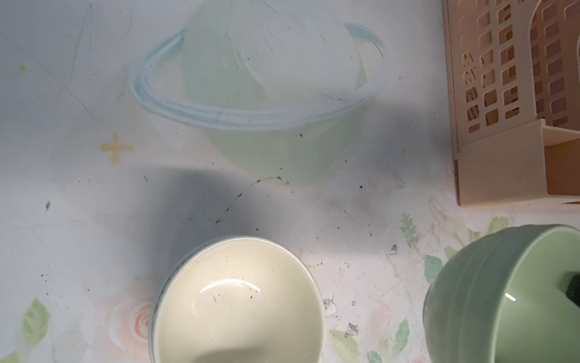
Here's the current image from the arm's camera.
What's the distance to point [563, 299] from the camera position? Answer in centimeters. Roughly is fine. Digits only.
21
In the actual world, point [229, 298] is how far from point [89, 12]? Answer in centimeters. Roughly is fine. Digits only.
24
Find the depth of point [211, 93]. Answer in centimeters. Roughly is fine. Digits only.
30
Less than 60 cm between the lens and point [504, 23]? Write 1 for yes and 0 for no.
1
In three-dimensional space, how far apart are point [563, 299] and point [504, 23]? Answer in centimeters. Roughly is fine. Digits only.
28
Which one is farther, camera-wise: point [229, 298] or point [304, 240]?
point [304, 240]
